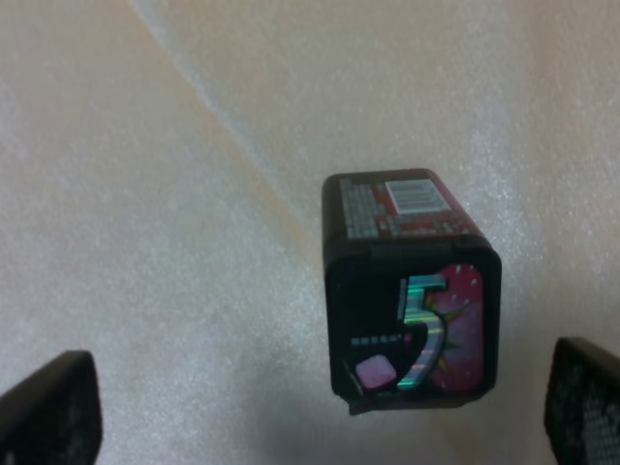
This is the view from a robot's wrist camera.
**Question:** In the actual world, the bottle at x=413, y=291 is how far from the spot at x=355, y=393?
a: 1.0 centimeters
b: 1.8 centimeters
c: 3.1 centimeters
d: 5.5 centimeters
**Answer:** c

**Question:** Give me the range from the camera to the bottle at x=413, y=291.
a: 24.1 centimeters
b: 13.8 centimeters
**Answer:** b

**Question:** So how far away from us is the spot at x=449, y=206 in this picture?
a: 16.3 centimeters
b: 35.5 centimeters
**Answer:** a

**Question:** Tell me the distance from the viewpoint to the spot at x=572, y=325.
a: 14.7 centimeters
b: 23.2 centimeters
c: 9.4 centimeters
**Answer:** b

**Question:** Need the farther of the spot at x=145, y=340 and the spot at x=355, y=393 from the camera.
a: the spot at x=355, y=393
b: the spot at x=145, y=340
**Answer:** b

**Question:** how far away is the spot at x=320, y=336 from the camera in this shot
a: 69.2 centimeters
b: 13.6 centimeters
c: 23.4 centimeters
d: 40.2 centimeters
**Answer:** c

**Question:** Quick one: depth of the spot at x=77, y=199?
a: 21.6 centimeters
b: 46.7 centimeters
**Answer:** a

